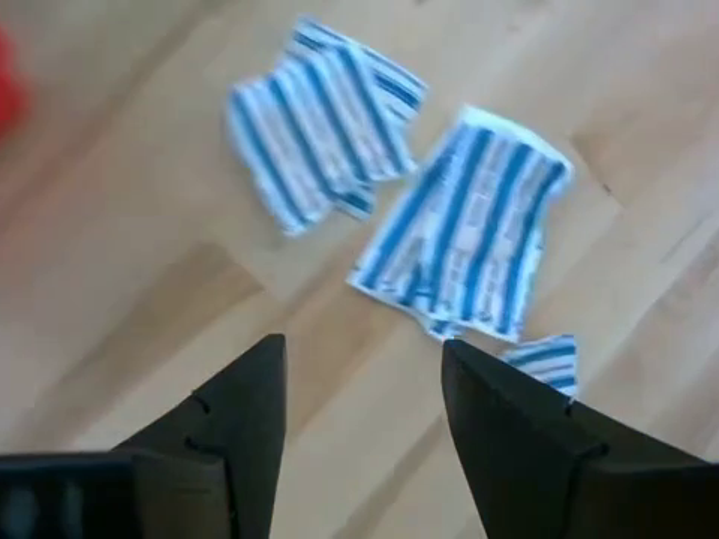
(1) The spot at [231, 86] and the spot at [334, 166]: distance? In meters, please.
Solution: 0.051m.
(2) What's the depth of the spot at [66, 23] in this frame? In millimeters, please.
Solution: 172mm.
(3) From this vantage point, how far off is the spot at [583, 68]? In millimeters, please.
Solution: 224mm.
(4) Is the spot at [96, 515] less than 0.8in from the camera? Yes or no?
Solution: No.
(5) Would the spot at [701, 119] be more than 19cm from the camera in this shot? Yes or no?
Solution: Yes.
